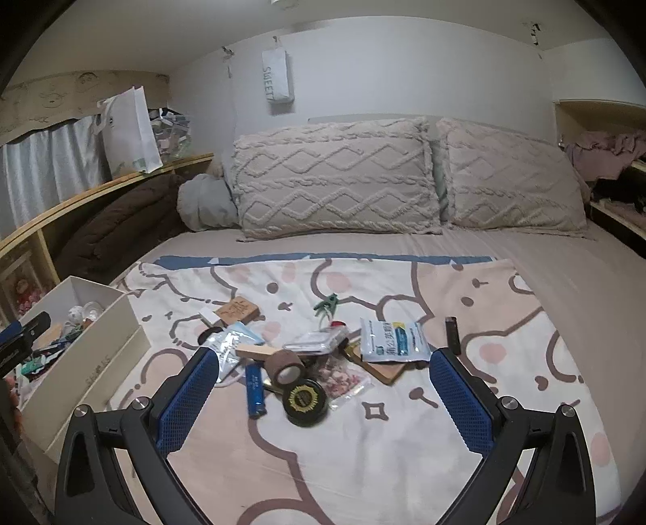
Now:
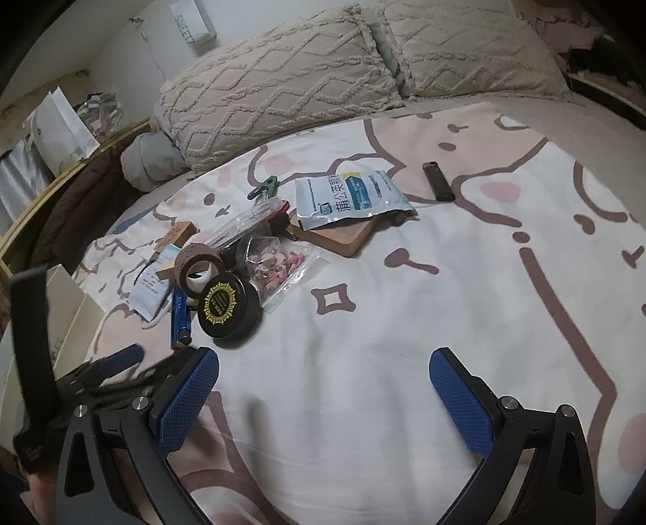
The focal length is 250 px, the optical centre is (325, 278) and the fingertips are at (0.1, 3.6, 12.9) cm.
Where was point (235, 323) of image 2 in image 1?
[313, 414]
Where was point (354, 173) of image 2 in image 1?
[400, 323]
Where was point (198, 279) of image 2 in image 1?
[286, 376]
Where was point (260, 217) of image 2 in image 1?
[335, 345]
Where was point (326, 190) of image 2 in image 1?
[382, 335]
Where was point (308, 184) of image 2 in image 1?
[369, 326]
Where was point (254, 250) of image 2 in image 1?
[327, 366]
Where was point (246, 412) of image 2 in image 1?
[316, 467]
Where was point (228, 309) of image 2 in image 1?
[310, 404]
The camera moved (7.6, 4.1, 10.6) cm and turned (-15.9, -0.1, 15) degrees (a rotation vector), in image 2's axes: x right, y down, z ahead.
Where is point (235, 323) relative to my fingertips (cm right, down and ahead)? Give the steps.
In image 1: (313, 414)
Lens distortion: too large to triangulate
Estimated depth ≈ 15.5 cm
Right of the camera ≈ -5.9 cm
Down from the camera ≈ 3.0 cm
Offset = (right, down, depth) - fingertips = (-5.9, 3.0, 15.5) - (0.1, 3.6, 12.9) = (-6.0, -0.6, 2.6) cm
Between the fingers? no
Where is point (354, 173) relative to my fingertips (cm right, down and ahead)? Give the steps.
In image 1: (400, 323)
Lens distortion: too large to triangulate
Estimated depth ≈ 21.8 cm
Right of the camera ≈ 2.7 cm
Down from the camera ≈ -9.8 cm
Offset = (right, down, depth) - fingertips = (2.7, -9.8, 21.8) - (0.1, 3.6, 12.9) = (2.6, -13.4, 8.9) cm
Between the fingers? no
